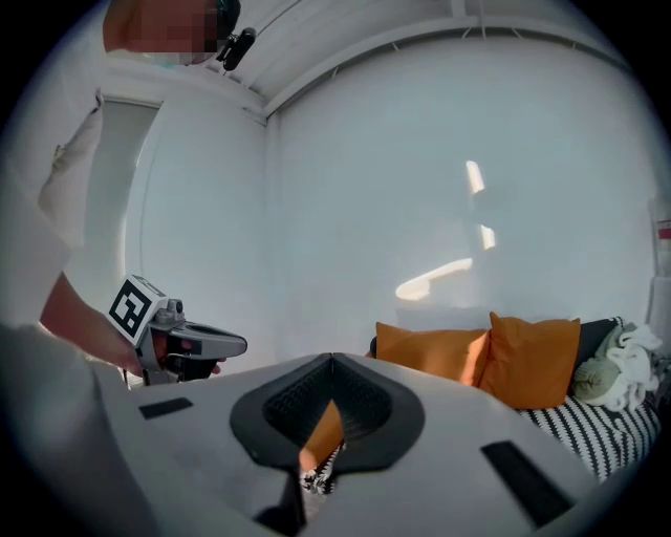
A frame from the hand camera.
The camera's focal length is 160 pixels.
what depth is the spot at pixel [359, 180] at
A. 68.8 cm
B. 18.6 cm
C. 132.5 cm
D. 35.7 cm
A.
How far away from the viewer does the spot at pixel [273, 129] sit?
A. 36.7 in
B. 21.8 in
A.
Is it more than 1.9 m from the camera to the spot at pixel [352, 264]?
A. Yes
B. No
B.
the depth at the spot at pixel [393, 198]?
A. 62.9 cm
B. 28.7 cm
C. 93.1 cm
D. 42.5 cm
A.
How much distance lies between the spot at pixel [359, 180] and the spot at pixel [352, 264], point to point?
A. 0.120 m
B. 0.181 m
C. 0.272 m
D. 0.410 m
D.
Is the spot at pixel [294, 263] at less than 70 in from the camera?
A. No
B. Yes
B.
